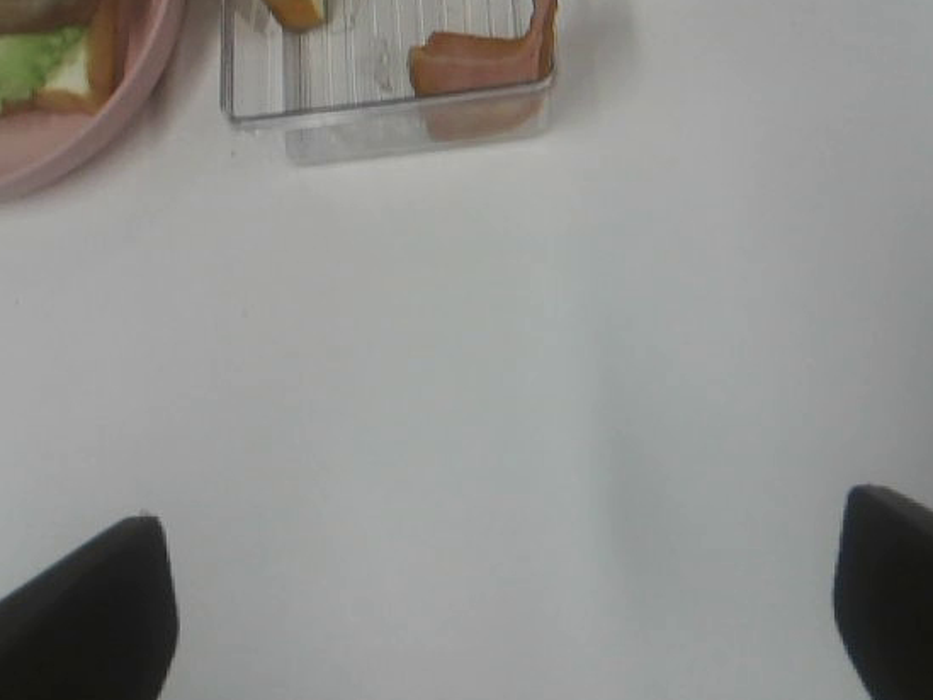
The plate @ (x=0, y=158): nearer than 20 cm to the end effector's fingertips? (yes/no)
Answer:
no
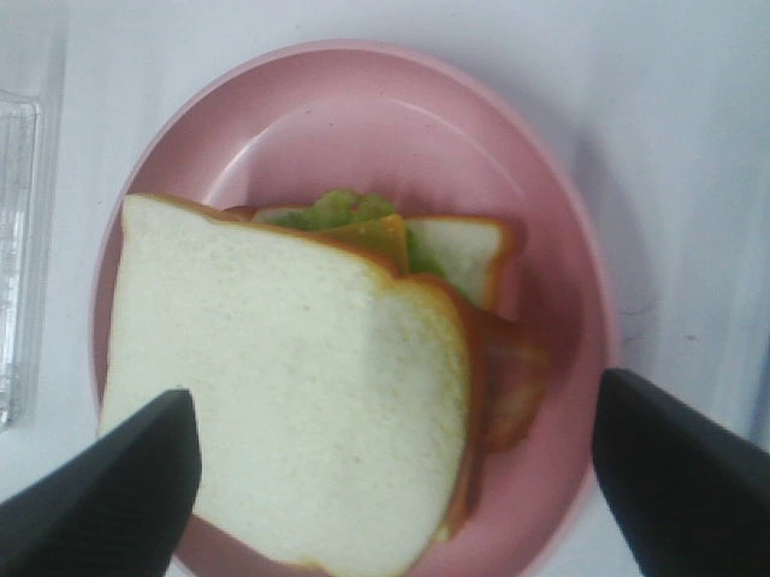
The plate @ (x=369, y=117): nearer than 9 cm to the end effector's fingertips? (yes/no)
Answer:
no
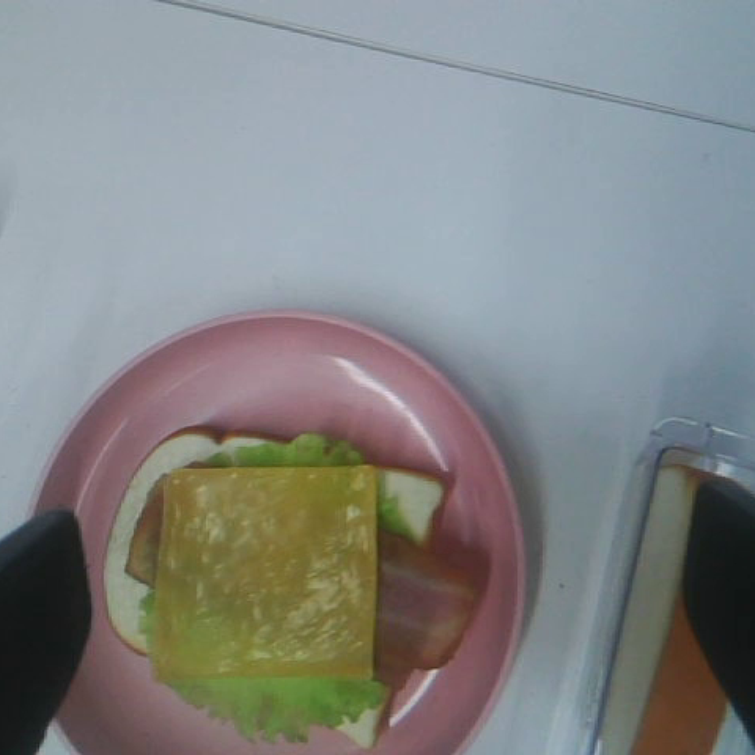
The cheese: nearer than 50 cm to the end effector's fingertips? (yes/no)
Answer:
yes
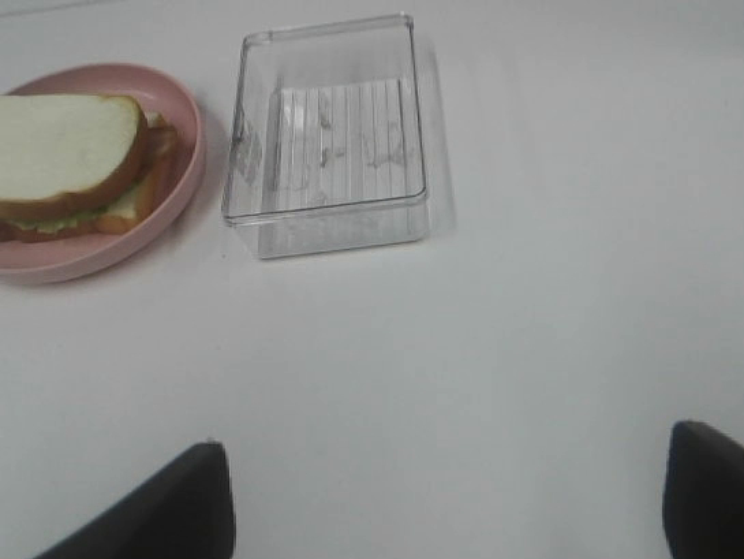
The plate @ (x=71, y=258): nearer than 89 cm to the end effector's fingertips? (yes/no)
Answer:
yes
